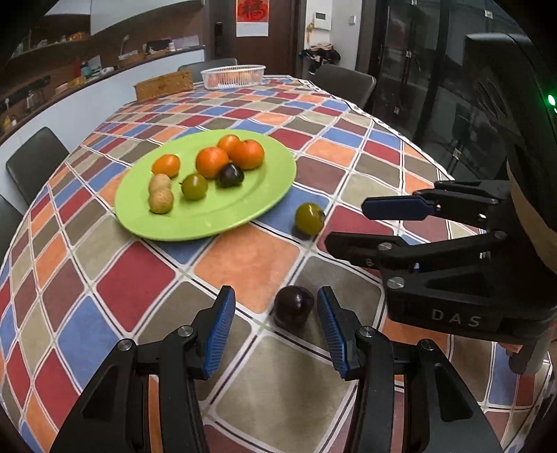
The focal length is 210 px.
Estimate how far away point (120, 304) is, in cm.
13.7
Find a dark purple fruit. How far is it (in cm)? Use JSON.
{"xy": [295, 302], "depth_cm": 12.8}
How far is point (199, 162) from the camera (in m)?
0.22
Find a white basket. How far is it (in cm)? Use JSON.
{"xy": [223, 77], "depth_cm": 58.8}
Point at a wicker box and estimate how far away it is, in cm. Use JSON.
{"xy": [174, 82], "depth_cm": 63.2}
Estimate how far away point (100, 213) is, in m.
0.21
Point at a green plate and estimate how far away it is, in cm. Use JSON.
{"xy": [225, 208], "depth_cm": 19.8}
